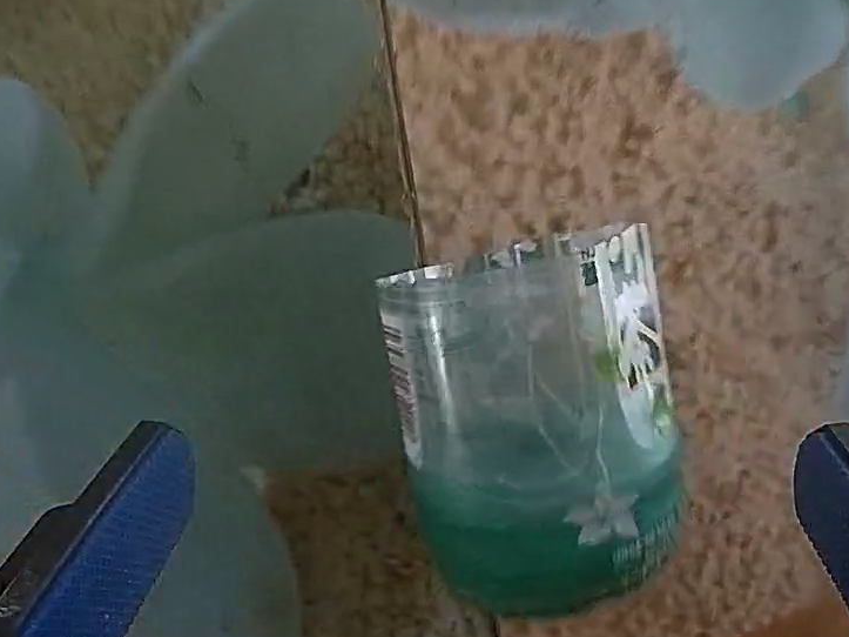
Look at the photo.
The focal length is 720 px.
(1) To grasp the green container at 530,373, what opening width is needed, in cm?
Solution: 5.5 cm
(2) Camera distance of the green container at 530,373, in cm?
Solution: 13.2 cm
